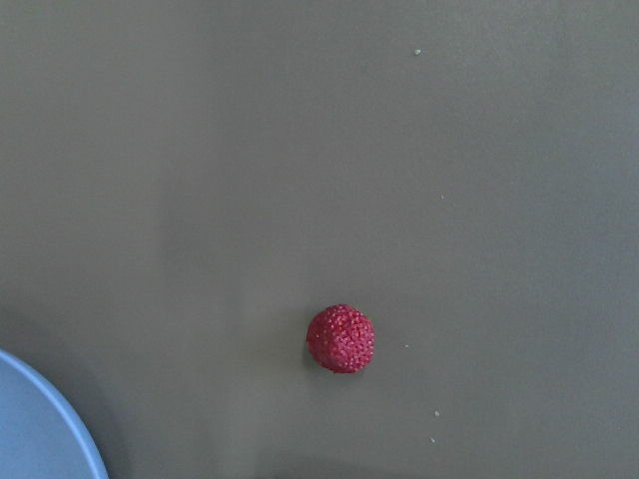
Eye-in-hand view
closer one? the surface at (59, 151) / the surface at (525, 163)
Reply in plain English.

The surface at (525, 163), it seems.

Where along the depth axis is the surface at (104, 83), counting from the camera? Reply in plain English.

Looks like 0.252 metres.

Which is nearer to the camera, would you say: the surface at (197, 278) or the surface at (600, 265)? Reply in plain English.

I'd say the surface at (600, 265).

The surface at (475, 267) is how far from the camera? Reply in plain English.

Estimated at 0.219 metres.

